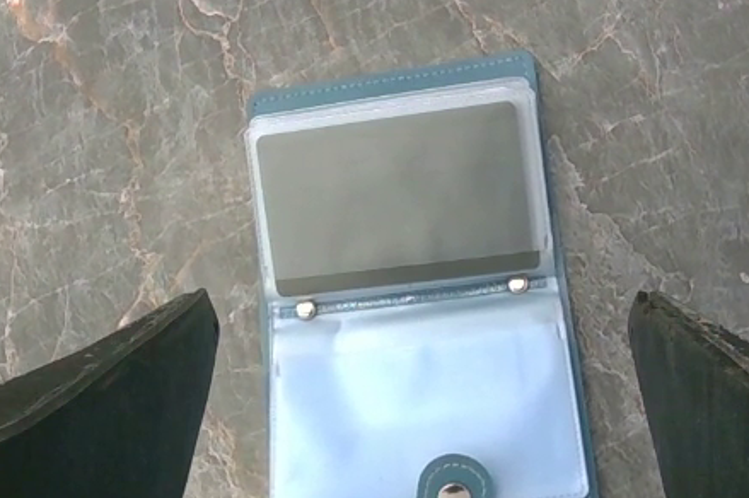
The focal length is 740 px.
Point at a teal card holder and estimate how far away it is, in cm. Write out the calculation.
Pixel: (418, 341)
Edge pixels: (263, 350), (570, 306)
Apparent size = √((570 - 263)² + (350 - 306)²) = 310 px
Actual size ≈ 10.2 cm
Depth = focal length × actual size / apparent size = 740 × 10.2 / 310 = 24.3 cm
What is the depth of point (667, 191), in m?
0.245
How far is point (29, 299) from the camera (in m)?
0.270
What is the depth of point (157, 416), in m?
0.118
